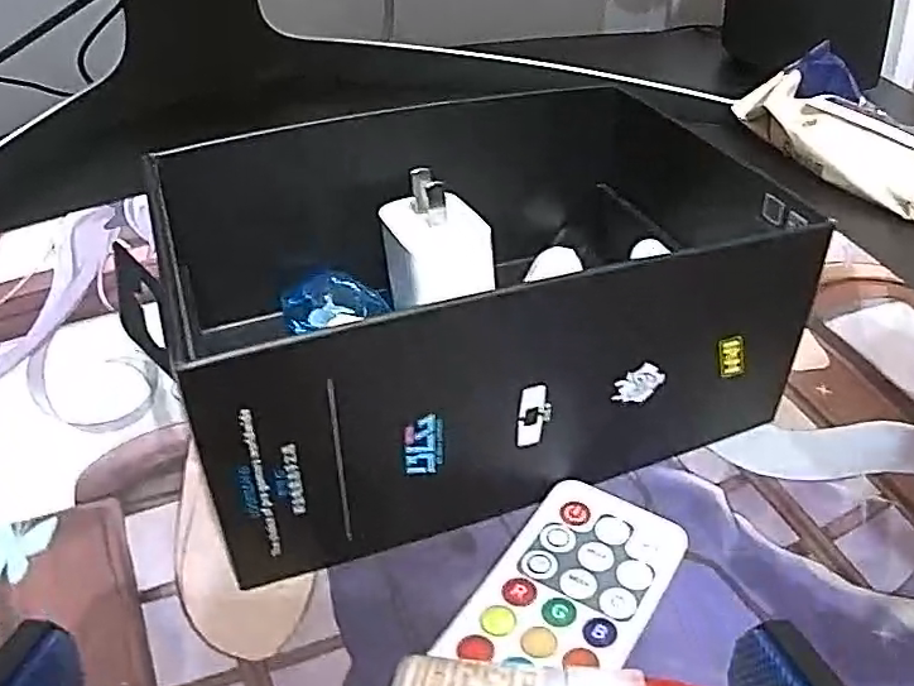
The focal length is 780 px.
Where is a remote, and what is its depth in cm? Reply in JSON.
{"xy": [569, 595], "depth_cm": 18.0}
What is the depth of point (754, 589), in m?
0.185
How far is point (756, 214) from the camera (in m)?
0.212
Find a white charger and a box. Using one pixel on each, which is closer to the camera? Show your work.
White charger: at (436, 241), depth ≈ 22.8 cm
Box: at (345, 441), depth ≈ 17.1 cm
Compare the depths: 17.1 < 22.8
Closer to the camera: box
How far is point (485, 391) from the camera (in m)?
0.176
